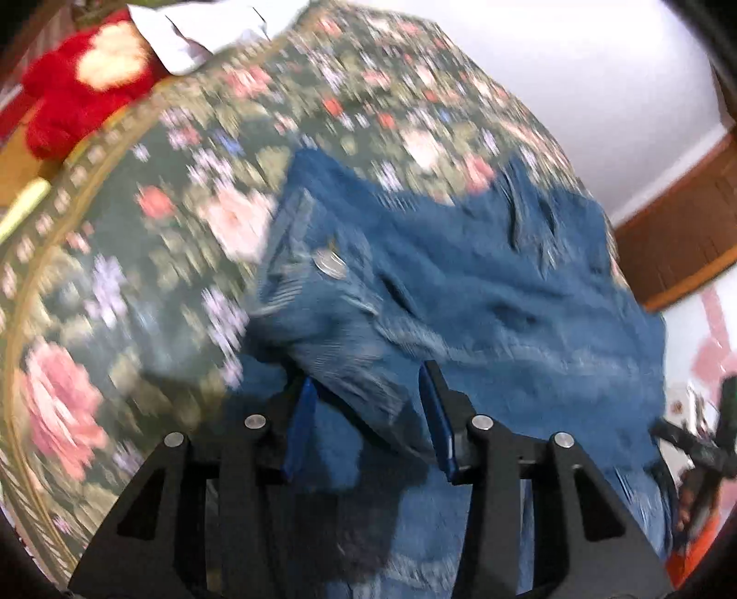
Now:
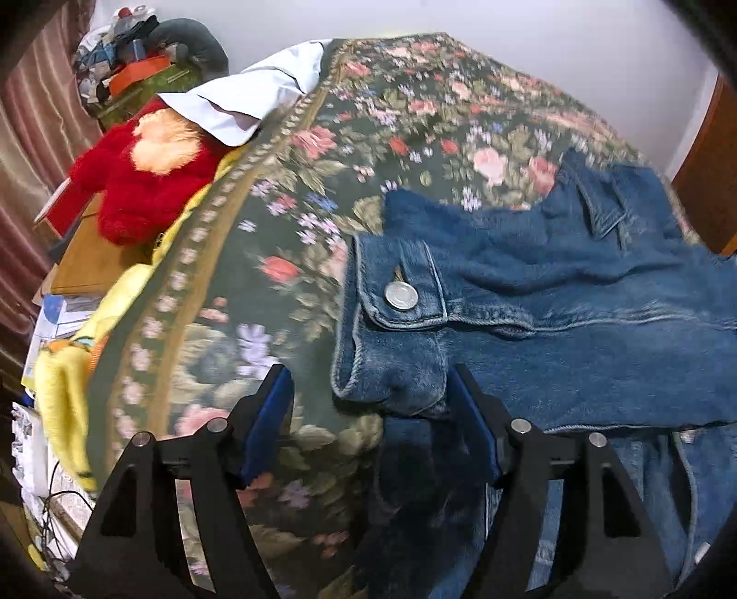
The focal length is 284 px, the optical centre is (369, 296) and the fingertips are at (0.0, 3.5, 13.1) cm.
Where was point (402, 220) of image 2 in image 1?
[303, 177]
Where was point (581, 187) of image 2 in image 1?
[516, 198]
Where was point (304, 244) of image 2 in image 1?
[189, 180]
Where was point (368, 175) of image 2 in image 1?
[289, 128]
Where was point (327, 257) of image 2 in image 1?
[207, 198]
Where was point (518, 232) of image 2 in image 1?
[430, 223]
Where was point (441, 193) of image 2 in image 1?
[356, 161]
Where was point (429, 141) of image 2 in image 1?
[367, 110]
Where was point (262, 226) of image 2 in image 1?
[154, 154]
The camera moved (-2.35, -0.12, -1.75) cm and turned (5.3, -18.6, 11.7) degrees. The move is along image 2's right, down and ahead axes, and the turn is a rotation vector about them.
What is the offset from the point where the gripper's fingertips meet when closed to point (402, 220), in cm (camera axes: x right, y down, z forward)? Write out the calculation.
In image 1: (303, 177)
Lens distortion: too large to triangulate
Depth by eye ≈ 18.9 cm
Right of the camera ≈ 2.3 cm
Down from the camera ≈ -5.2 cm
From the fingertips = (right, down, depth) - fingertips = (2.3, -5.2, 18.9) - (0.0, 3.5, 13.1) = (2.3, -8.7, 5.8) cm
Between the fingers? no
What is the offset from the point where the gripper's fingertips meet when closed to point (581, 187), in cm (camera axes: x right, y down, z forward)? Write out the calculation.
In image 1: (516, 198)
Lens distortion: too large to triangulate
Depth by eye ≈ 20.6 cm
Right of the camera ≈ 21.0 cm
Down from the camera ≈ -10.8 cm
From the fingertips = (right, down, depth) - fingertips = (21.0, -10.8, 20.6) - (0.0, 3.5, 13.1) = (21.0, -14.3, 7.5) cm
Between the fingers? no
